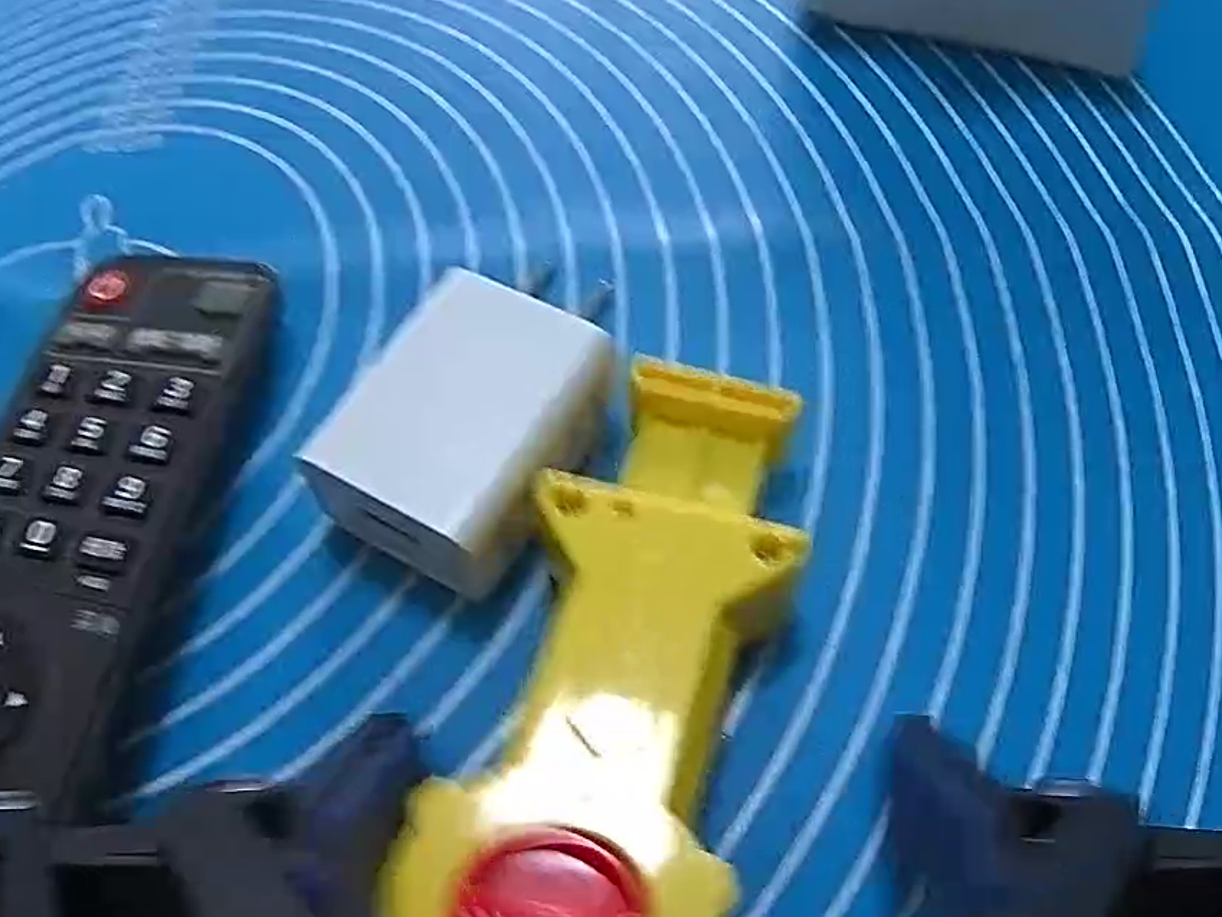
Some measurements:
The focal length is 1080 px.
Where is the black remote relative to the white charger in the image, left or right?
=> left
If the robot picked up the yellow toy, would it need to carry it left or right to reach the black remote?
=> left
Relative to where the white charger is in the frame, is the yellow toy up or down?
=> down
